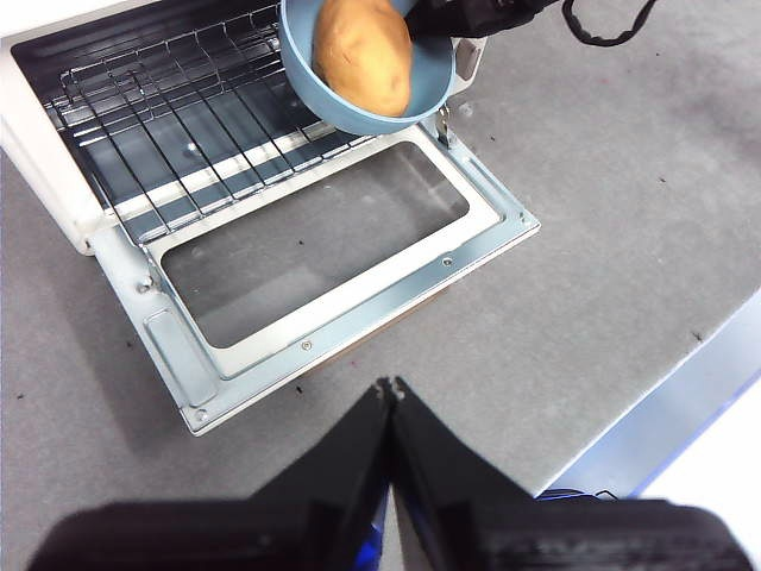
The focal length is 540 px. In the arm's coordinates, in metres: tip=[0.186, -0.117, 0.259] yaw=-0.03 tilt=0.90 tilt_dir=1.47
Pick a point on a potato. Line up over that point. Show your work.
Potato: at (363, 54)
Spot straight below the gripper: (357, 539)
Offset right in the picture ≈ -0.008 m
Offset up in the picture ≈ 0.264 m
Picture right, in the arm's axes = (cos(yaw), sin(yaw)) = (cos(-0.03), sin(-0.03)) = (1.000, -0.030)
Picture up, in the arm's axes = (-sin(yaw), cos(yaw)) = (0.030, 1.000)
Move = offset right × picture right + offset up × picture up = -0.008 × (1.000, -0.030) + 0.264 × (0.030, 1.000) = (0.000, 0.264) m
Target = tip + move = (0.186, -0.117) + (0.000, 0.264) = (0.186, 0.147) m
Length of the move = √(0.000² + 0.264²) = 0.264 m
Lined up to begin with (within 0.02 m)? 0.264 ≥ 0.02, so no
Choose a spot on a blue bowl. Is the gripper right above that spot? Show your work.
Blue bowl: at (358, 113)
Spot straight below the gripper: (357, 539)
Offset right in the picture ≈ -0.010 m
Offset up in the picture ≈ 0.232 m
Picture right, in the arm's axes = (cos(yaw), sin(yaw)) = (cos(-0.03), sin(-0.03)) = (1.000, -0.030)
Picture up, in the arm's axes = (-sin(yaw), cos(yaw)) = (0.030, 1.000)
Move = offset right × picture right + offset up × picture up = -0.010 × (1.000, -0.030) + 0.232 × (0.030, 1.000) = (-0.003, 0.232) m
Target = tip + move = (0.186, -0.117) + (-0.003, 0.232) = (0.183, 0.115) m
Length of the move = √((-0.003)² + 0.232²) = 0.232 m
Lined up (within 0.02 m)? 0.232 ≥ 0.02, so no
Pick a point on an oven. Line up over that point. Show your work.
Oven: at (48, 156)
Spot straight below the gripper: (357, 539)
Offset right in the picture ≈ -0.181 m
Offset up in the picture ≈ 0.181 m
Picture right, in the arm's axes = (cos(yaw), sin(yaw)) = (cos(-0.03), sin(-0.03)) = (1.000, -0.030)
Picture up, in the arm's axes = (-sin(yaw), cos(yaw)) = (0.030, 1.000)
Move = offset right × picture right + offset up × picture up = -0.181 × (1.000, -0.030) + 0.181 × (0.030, 1.000) = (-0.176, 0.186) m
Target = tip + move = (0.186, -0.117) + (-0.176, 0.186) = (0.010, 0.069) m
Length of the move = √((-0.176)² + 0.186²) = 0.256 m
Lined up to begin with (within 0.02 m)? 0.256 ≥ 0.02, so no
